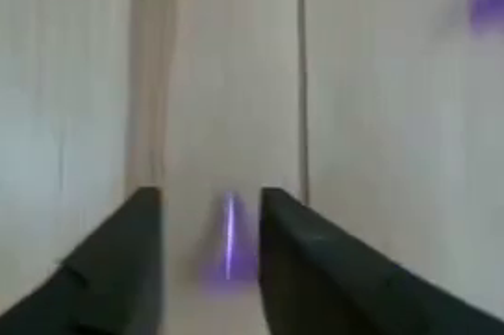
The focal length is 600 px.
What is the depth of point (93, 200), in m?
0.146
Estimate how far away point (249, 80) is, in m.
0.152
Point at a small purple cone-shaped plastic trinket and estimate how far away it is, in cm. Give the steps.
Pixel: (232, 272)
Edges: (231, 191), (231, 287)
Span in pixels = 287 - 191 = 96 px
Physical span ≈ 2.3 cm
Depth = focal length * physical span / span in pixels = 600 * 2.3 / 96 = 14.4 cm
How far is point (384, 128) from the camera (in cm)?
15.3
